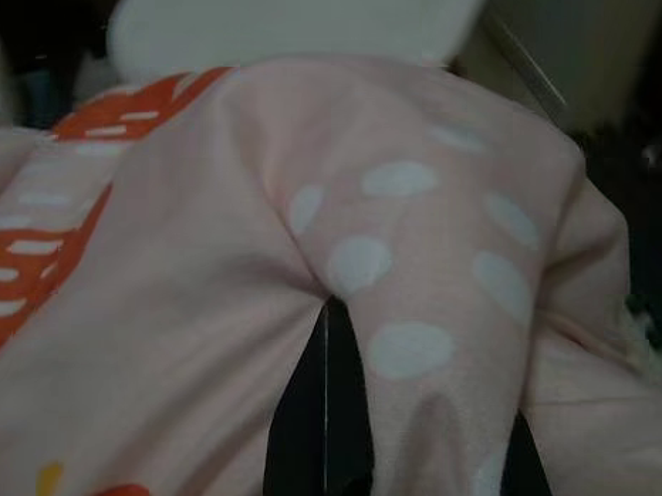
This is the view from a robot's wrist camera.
> Pick the farther one: pixel <610, 434> or pixel <2, 283>.
Pixel <2, 283> is the more distant one.
> I want the one farther from the camera, pixel <605, 132> or pixel <125, 375>.
That's pixel <605, 132>.
> Depth reading at pixel <625, 451> (cm)?
About 9.2 cm from the camera.
> Which is nearer to us in this shot, pixel <365, 73> or pixel <652, 211>?
Pixel <365, 73> sits closer.
